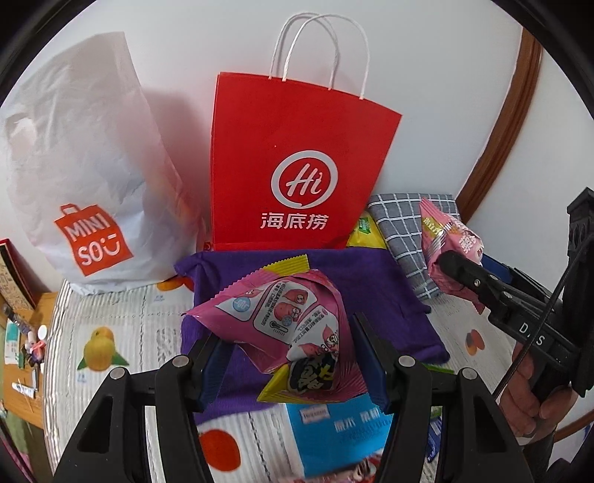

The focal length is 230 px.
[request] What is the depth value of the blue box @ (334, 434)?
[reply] 15.8 centimeters.
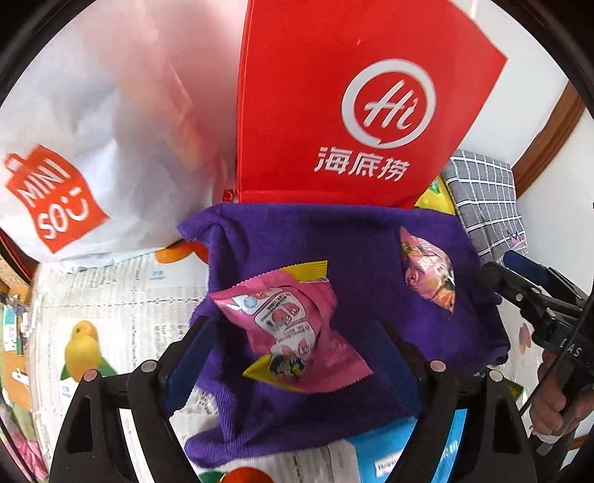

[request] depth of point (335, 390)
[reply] 14.4 centimeters.
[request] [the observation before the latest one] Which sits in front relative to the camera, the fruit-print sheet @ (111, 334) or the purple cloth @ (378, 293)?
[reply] The fruit-print sheet.
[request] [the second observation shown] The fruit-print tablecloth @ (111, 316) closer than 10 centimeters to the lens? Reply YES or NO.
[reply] NO.
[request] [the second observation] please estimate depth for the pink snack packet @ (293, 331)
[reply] 12.3 centimeters.
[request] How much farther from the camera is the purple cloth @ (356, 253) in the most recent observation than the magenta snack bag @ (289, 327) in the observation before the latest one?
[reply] 14.9 centimeters.
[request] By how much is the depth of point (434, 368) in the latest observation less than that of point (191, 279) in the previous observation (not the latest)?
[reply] 24.6 centimeters.
